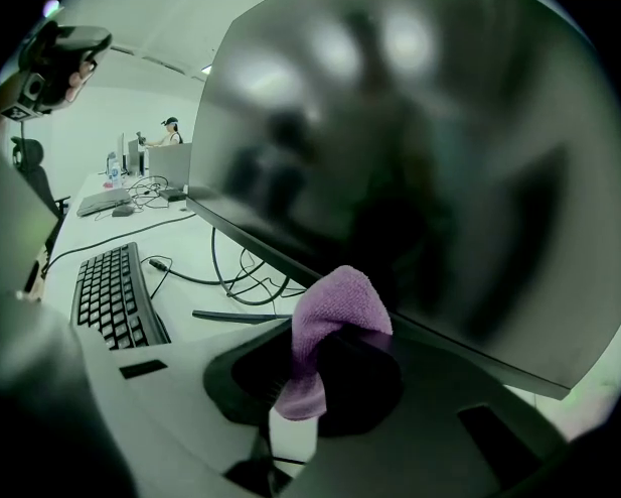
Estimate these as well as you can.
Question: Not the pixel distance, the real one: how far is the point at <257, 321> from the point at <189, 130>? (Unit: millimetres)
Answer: 5230 mm

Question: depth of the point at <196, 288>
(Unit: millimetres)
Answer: 209 mm

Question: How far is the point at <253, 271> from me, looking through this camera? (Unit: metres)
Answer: 0.267 m

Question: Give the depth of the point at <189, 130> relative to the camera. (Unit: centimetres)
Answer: 277.0 cm

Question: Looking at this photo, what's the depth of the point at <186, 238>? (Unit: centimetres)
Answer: 32.0 cm

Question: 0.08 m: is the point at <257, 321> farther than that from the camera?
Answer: yes

